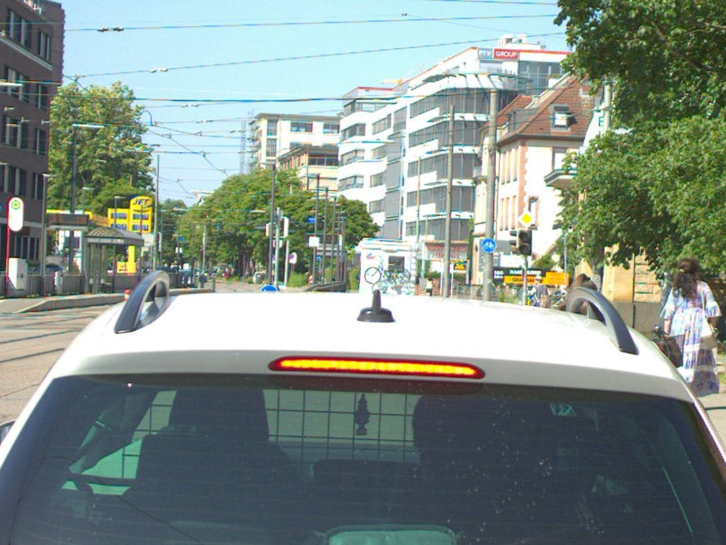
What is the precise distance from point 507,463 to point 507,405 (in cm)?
9

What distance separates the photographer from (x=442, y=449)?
3758 mm

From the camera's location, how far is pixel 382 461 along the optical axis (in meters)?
3.77

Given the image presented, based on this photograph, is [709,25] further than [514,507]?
Yes

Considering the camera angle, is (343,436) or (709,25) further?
(709,25)

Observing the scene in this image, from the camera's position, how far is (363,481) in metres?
3.81

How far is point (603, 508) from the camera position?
383 centimetres

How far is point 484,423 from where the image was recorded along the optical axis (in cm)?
379

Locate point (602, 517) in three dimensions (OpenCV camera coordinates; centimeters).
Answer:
(36, 37, 359)

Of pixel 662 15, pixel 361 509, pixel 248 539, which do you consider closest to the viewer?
pixel 248 539

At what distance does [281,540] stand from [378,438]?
27 cm

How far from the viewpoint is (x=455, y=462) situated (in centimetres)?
380

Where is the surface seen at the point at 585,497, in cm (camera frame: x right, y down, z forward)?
(36, 36, 379)

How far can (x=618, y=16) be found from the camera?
29841 millimetres

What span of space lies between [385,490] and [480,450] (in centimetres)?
16

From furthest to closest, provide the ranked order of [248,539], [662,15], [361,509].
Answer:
[662,15] > [361,509] > [248,539]

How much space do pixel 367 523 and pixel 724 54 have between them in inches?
1033

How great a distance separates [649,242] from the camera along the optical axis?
2086 inches

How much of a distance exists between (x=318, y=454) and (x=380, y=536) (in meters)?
0.28

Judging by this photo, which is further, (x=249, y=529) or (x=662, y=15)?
(x=662, y=15)

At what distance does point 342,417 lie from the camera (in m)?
3.92

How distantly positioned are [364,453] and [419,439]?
0.14m

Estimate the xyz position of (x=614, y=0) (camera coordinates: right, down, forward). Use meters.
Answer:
(2.97, -3.18, 27.81)
